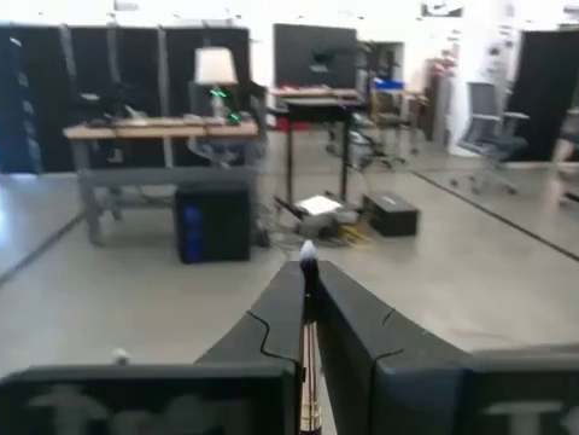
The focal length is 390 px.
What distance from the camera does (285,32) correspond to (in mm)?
2836

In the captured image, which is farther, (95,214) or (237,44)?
(237,44)

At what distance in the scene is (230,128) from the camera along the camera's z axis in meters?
2.613

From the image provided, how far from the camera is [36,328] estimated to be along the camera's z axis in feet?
6.070

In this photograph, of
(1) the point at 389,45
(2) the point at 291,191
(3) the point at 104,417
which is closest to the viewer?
(3) the point at 104,417

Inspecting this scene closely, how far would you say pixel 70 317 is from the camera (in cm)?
194.1

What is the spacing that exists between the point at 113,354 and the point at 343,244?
1676mm

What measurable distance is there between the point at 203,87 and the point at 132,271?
1322 mm

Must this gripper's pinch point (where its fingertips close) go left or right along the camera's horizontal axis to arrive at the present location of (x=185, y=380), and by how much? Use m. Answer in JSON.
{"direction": "left", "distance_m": 0.016}

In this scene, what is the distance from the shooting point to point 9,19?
12.773 feet

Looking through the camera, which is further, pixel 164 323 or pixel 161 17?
pixel 161 17

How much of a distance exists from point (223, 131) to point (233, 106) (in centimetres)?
31.0

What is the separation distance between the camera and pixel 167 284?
227.3 centimetres

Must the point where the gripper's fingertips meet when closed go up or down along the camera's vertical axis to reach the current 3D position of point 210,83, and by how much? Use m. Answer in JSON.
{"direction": "up", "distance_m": 0.917}

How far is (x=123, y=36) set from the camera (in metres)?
3.960

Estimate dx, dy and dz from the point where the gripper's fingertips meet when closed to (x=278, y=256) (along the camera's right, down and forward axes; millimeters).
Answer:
(-86, 245, 2544)

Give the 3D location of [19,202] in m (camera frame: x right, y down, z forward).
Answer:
(-2.628, -0.147, 3.720)

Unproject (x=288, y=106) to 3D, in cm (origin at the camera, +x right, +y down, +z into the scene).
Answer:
(-0.6, -82.6, 293.4)

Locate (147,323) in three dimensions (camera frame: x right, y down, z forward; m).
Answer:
(-0.697, 0.518, 1.909)

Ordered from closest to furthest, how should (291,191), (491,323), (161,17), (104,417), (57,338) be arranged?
(104,417)
(57,338)
(491,323)
(291,191)
(161,17)

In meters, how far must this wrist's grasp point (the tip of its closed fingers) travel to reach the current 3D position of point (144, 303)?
2.159

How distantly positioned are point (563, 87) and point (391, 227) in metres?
3.041

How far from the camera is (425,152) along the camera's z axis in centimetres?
583.5

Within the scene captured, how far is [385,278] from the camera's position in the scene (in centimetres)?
236.7

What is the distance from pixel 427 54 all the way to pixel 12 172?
17.803 feet

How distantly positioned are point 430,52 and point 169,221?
4.242m

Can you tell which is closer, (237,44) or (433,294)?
(433,294)
